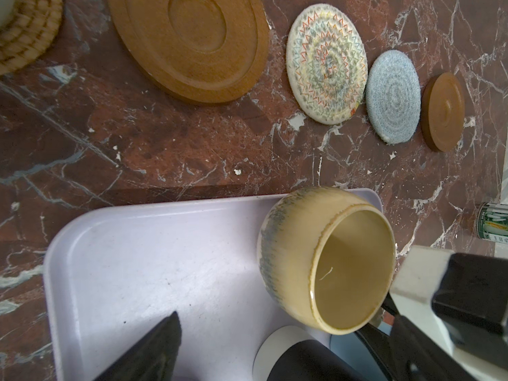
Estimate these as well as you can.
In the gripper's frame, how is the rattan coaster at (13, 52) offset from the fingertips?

Go 148 millimeters left, 99 millimeters up and 83 millimeters forward.

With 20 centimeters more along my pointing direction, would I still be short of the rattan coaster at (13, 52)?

No.

